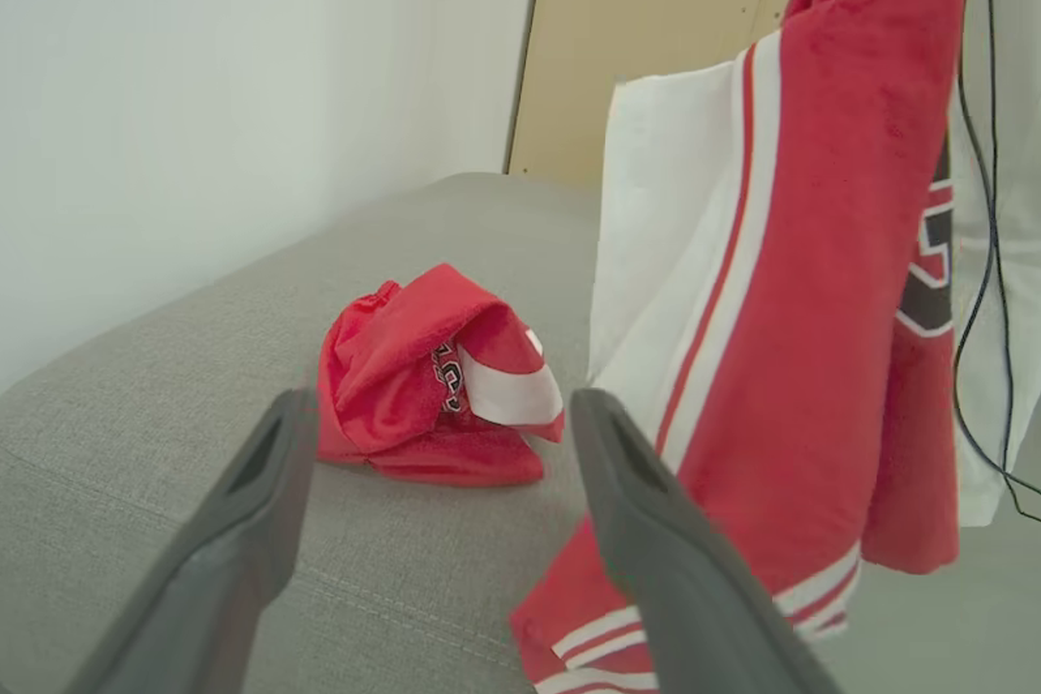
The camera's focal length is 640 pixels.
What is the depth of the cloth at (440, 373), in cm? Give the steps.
True span: about 12.5 cm
Edge pixels: (440, 265), (440, 483)
Span in the image = 483 - 265 = 218 px
Depth = focal length * true span / span in the image = 640 * 12.5 / 218 = 36.7 cm
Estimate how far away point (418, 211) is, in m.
0.88
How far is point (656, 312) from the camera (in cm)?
22.2
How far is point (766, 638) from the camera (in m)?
0.06
